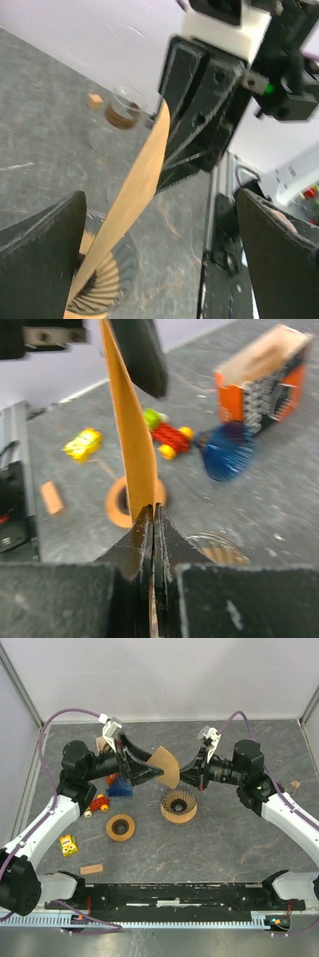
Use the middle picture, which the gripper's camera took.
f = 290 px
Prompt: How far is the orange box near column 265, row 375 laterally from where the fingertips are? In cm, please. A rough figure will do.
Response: right by 15 cm

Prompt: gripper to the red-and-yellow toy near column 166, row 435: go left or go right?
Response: right

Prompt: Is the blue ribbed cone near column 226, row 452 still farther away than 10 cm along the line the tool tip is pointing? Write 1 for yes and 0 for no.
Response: 1

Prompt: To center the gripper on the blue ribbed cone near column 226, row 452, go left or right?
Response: right

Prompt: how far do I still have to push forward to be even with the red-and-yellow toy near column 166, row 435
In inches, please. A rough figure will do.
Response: approx. 12 in

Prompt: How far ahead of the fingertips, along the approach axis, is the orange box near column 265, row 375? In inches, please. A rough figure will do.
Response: approx. 11 in

